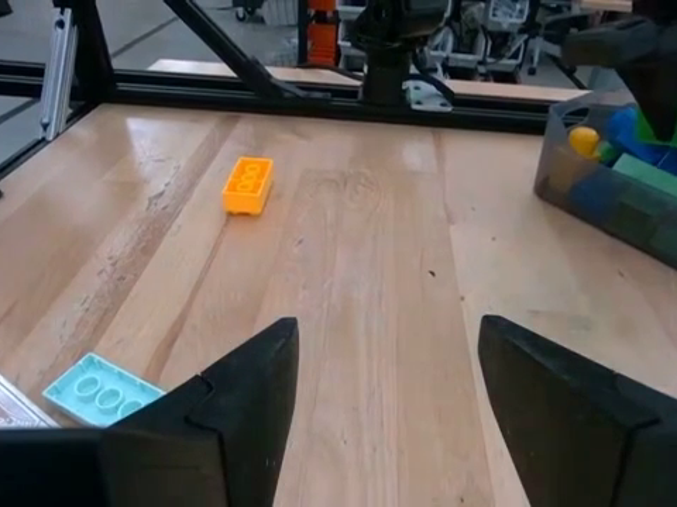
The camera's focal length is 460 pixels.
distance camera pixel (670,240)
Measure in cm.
about 35.7 cm

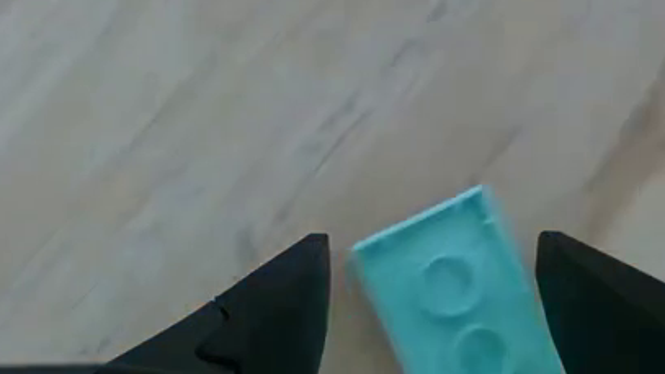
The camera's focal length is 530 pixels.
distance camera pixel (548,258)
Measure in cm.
about 9.8 cm

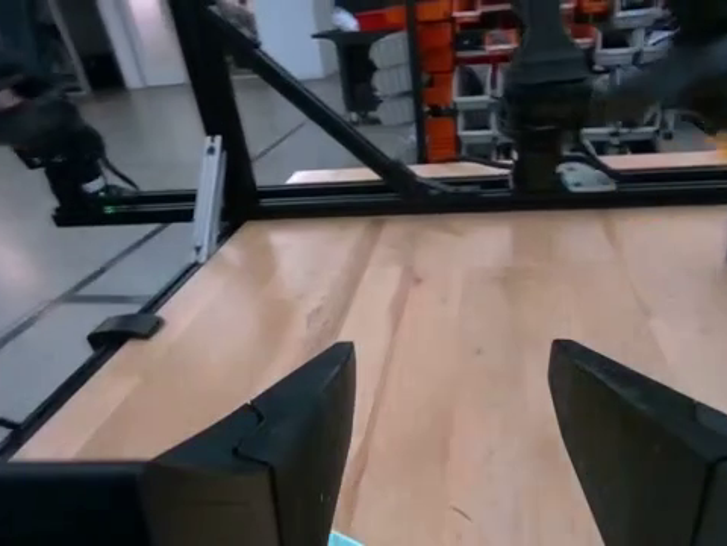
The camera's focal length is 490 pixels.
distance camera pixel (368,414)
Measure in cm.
about 31.2 cm

